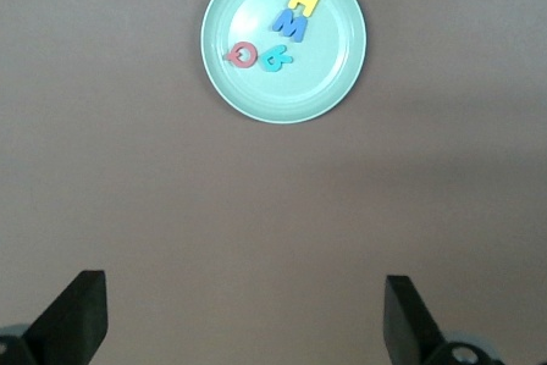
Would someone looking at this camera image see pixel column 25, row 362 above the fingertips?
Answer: no
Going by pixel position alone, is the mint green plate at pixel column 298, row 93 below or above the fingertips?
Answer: above
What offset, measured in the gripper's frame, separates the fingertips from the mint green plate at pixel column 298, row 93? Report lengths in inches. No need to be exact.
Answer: 1 inch to the right / 2 inches up / 17 inches forward
